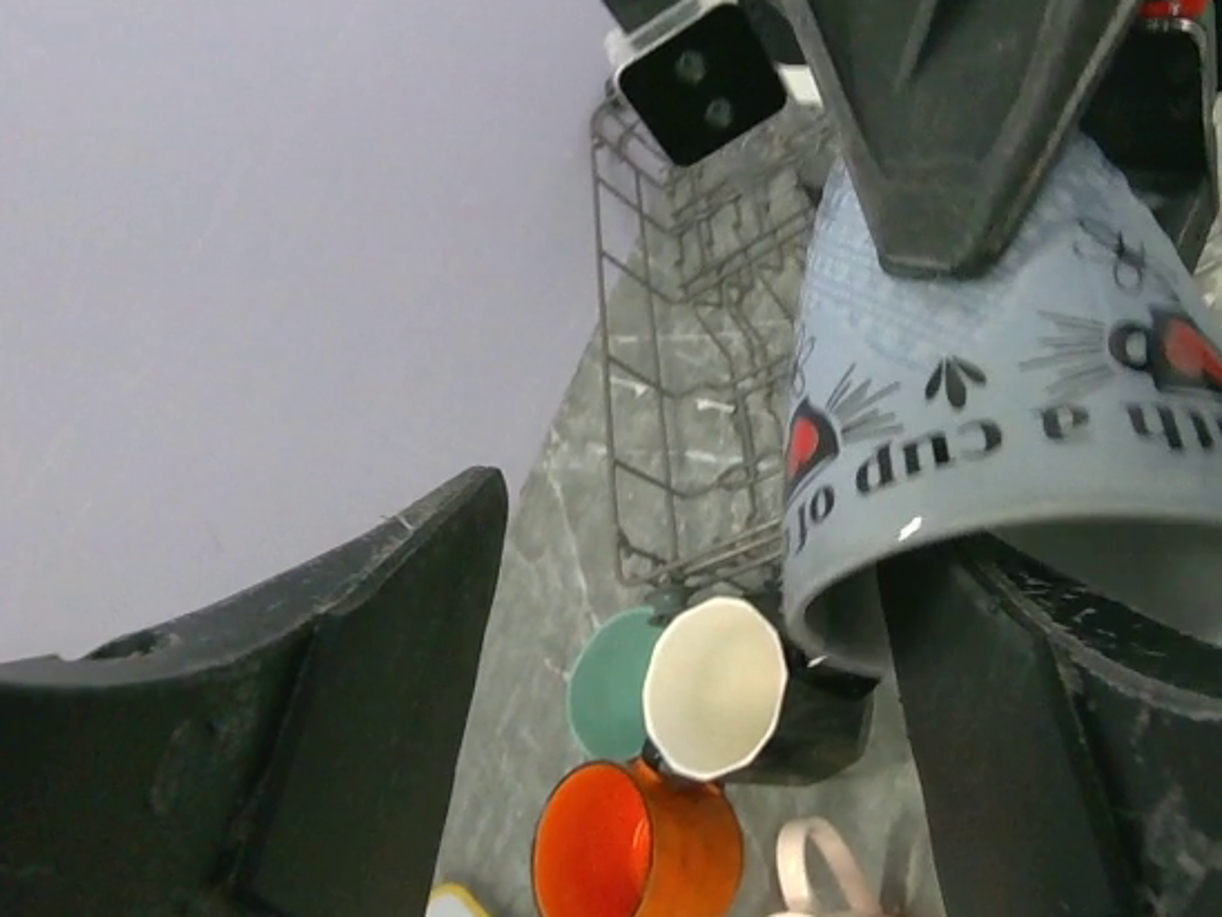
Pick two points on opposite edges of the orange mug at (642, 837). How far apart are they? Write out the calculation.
Physical size ≈ 11.4 cm
Edges: (536, 837), (741, 837)
Apparent size = 741 − 536 = 205 px
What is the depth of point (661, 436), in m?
0.674
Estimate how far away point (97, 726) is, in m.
0.060
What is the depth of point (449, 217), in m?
0.674
